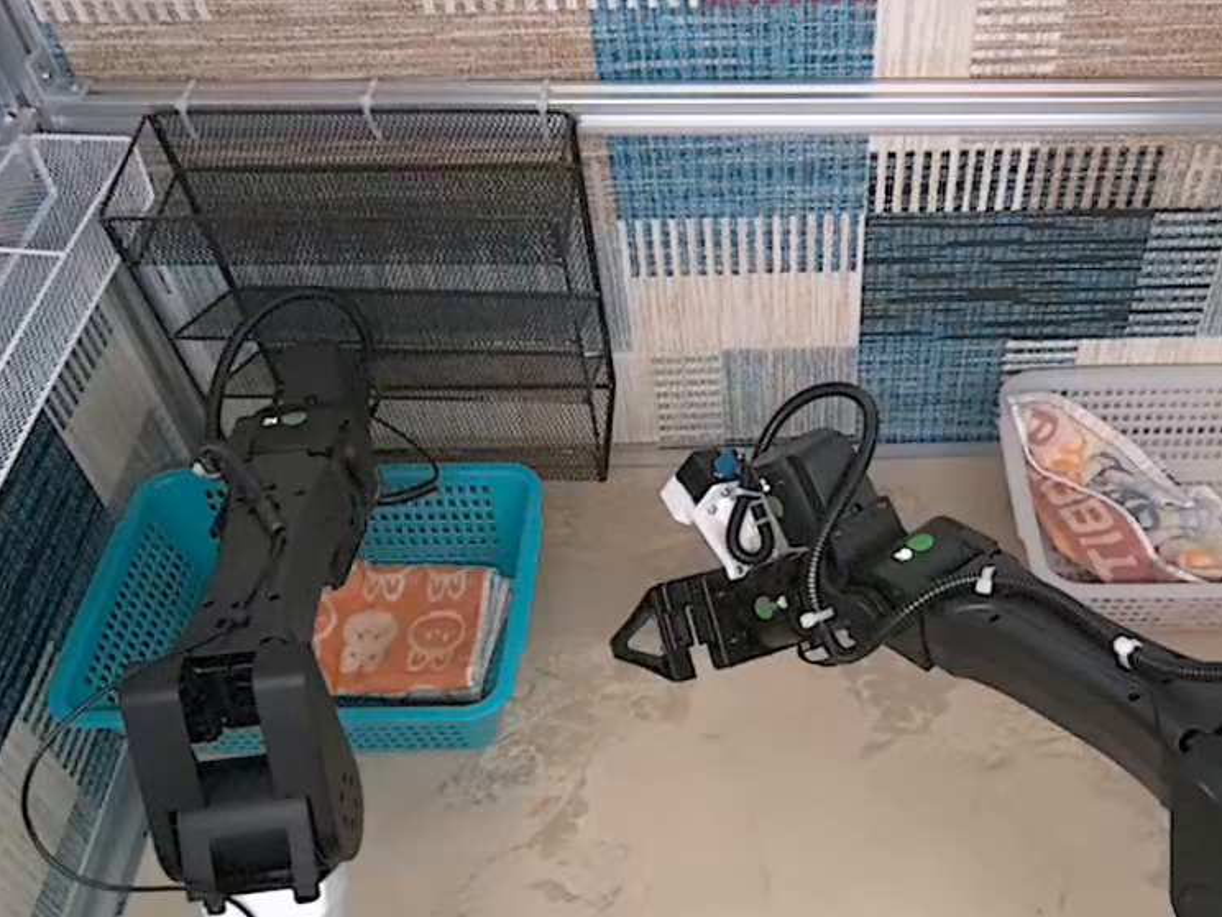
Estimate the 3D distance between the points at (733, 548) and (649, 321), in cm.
39.4
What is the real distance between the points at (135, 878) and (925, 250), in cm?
83.0
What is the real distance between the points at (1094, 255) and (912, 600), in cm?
55.0
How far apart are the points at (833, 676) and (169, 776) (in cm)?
56.8
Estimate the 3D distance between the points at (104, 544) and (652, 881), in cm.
53.9
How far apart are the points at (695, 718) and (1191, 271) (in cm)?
59.7
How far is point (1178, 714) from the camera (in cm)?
58.8
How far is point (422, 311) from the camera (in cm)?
113.4
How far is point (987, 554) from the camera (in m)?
0.710
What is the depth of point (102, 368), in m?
1.068
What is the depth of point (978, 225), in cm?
108.3
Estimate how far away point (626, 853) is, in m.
0.971
